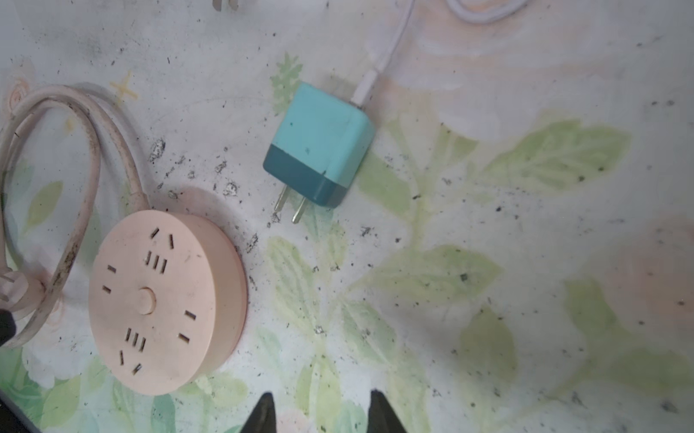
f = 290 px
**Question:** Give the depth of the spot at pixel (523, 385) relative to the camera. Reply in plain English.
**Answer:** Estimated at 0.132 metres.

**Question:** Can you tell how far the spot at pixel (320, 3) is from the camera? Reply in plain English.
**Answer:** 0.176 metres from the camera.

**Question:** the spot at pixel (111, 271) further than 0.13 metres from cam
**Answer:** yep

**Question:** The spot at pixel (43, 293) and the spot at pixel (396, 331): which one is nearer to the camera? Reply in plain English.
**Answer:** Should be the spot at pixel (396, 331).

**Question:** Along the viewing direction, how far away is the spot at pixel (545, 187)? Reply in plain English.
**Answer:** About 0.138 metres from the camera.

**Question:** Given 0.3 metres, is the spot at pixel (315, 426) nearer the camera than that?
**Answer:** yep

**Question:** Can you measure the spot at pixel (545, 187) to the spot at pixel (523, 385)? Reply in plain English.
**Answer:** Around 0.083 metres.

